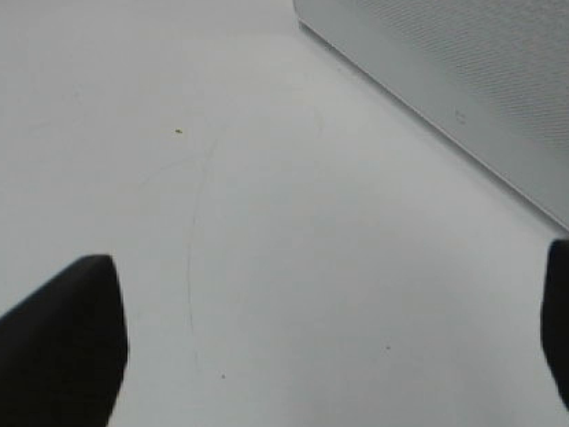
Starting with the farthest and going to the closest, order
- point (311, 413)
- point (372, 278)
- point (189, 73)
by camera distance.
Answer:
point (189, 73), point (372, 278), point (311, 413)

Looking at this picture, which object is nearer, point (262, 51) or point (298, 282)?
point (298, 282)

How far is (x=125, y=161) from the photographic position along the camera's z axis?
0.484 metres

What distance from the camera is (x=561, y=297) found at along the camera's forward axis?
11.2cm

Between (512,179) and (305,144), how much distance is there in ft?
0.468

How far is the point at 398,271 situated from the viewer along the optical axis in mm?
409

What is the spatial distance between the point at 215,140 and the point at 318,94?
85 millimetres

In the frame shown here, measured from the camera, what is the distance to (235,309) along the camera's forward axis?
408 mm

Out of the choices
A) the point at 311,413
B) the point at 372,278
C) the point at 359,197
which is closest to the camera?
the point at 311,413

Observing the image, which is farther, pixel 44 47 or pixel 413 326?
pixel 44 47

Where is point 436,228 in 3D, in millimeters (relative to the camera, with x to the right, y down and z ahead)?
(96, 10, 423)

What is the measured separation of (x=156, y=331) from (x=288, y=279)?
8.1 cm

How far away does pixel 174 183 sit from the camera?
46.7cm

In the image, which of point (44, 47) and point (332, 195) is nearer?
point (332, 195)

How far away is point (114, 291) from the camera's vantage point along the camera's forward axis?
12.3cm

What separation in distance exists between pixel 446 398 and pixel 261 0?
36.5 centimetres

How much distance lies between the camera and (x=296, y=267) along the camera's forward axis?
0.419 meters

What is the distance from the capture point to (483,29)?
1.162 ft

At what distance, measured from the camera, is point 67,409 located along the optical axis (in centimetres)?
10.5

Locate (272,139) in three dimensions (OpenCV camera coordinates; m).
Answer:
(-0.009, -0.053, 0.481)

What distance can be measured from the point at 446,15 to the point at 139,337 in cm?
25.4

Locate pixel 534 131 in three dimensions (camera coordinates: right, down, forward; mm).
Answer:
(140, -46, 371)

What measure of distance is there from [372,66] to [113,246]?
216mm
